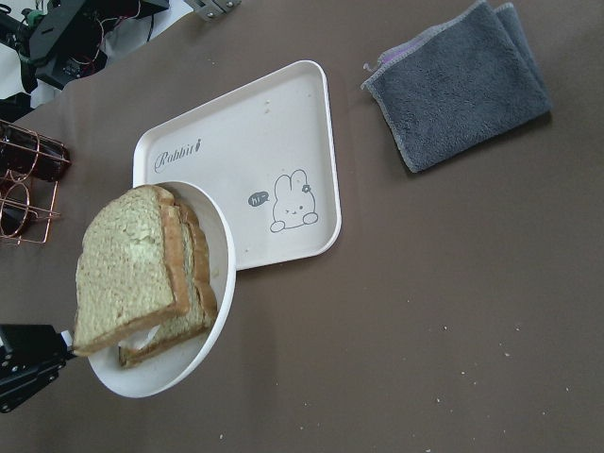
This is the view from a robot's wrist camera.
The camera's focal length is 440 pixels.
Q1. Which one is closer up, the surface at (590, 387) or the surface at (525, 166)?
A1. The nearer one is the surface at (590, 387).

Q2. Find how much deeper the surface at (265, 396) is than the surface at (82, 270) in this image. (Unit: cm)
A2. 6.7 cm farther.

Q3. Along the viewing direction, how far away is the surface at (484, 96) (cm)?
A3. Maybe 37.2 cm.

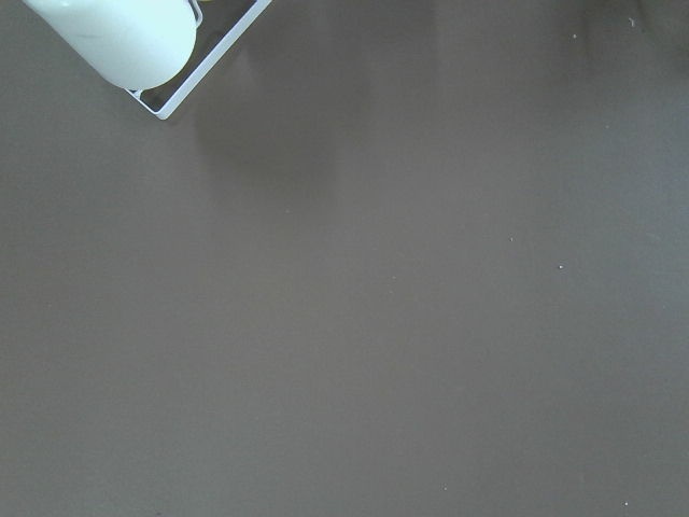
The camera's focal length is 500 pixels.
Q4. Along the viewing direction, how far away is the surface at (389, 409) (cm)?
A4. Maybe 38.5 cm.

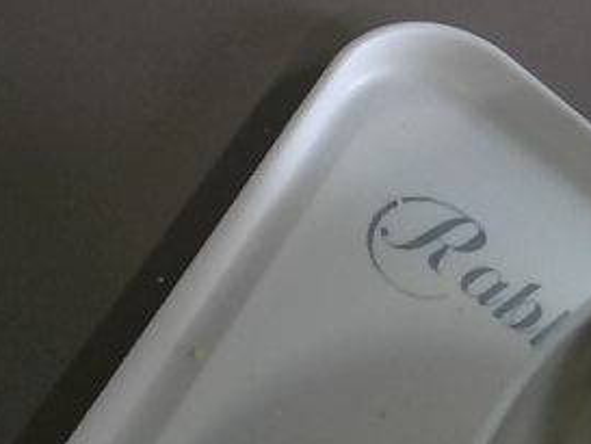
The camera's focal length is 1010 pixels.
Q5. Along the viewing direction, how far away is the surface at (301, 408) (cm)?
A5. Maybe 20.8 cm.

